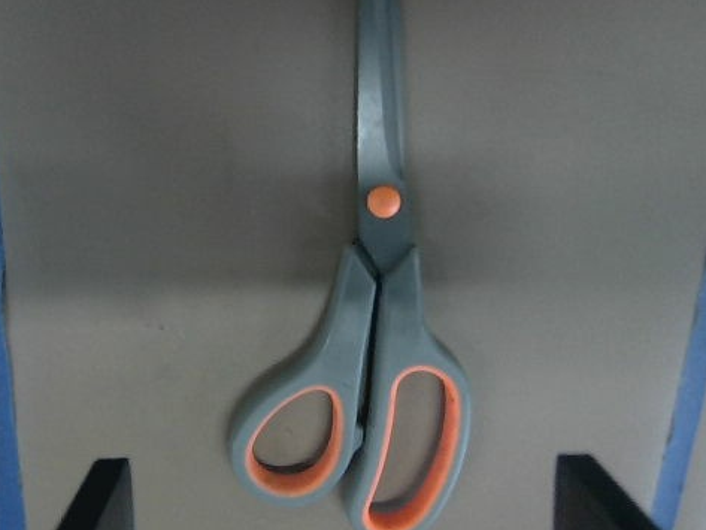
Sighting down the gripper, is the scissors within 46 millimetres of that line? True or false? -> true
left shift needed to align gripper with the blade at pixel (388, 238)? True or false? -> false
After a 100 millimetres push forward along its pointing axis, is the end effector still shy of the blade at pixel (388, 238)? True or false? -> false
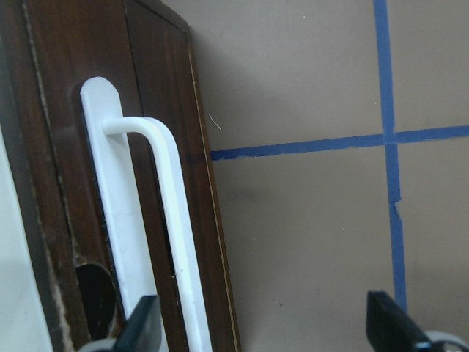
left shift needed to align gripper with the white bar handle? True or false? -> true
